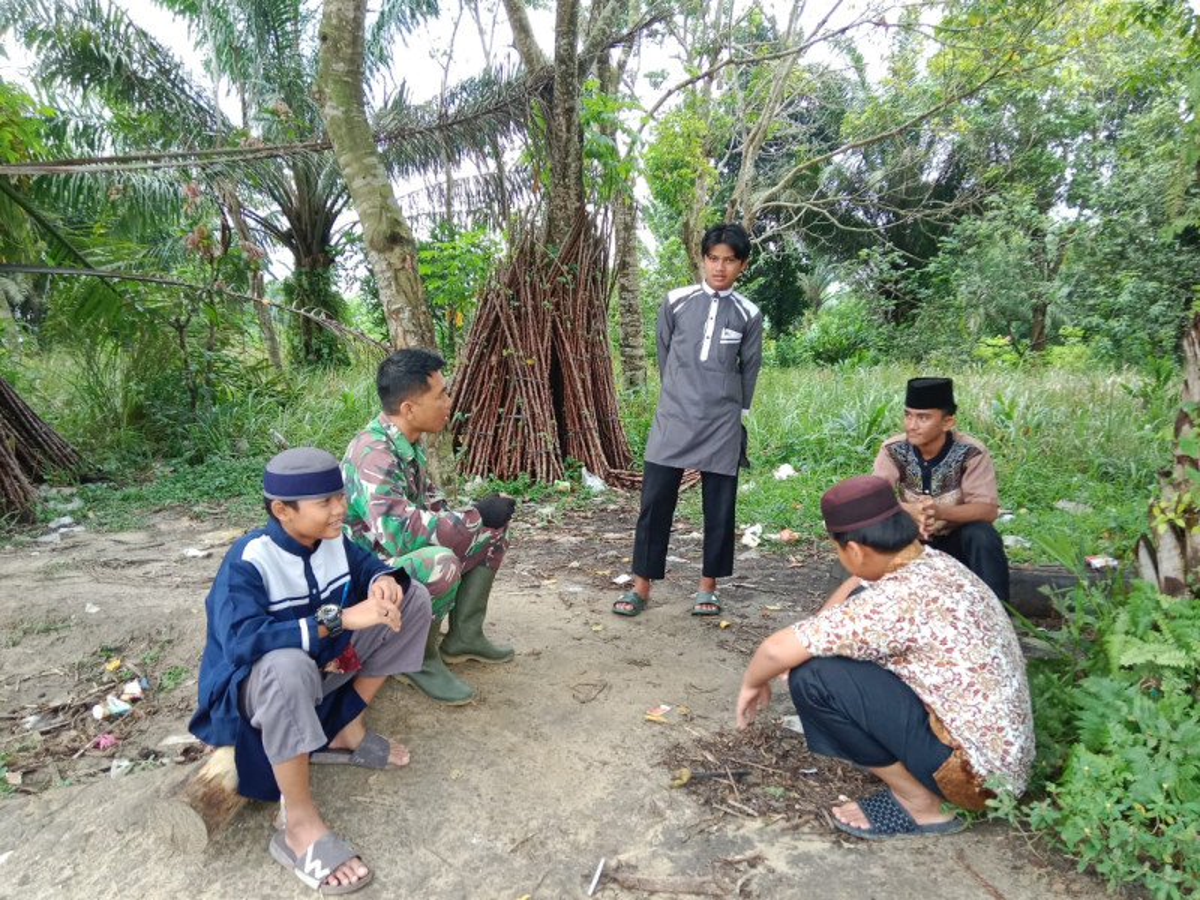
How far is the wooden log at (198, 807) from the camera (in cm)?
211.5
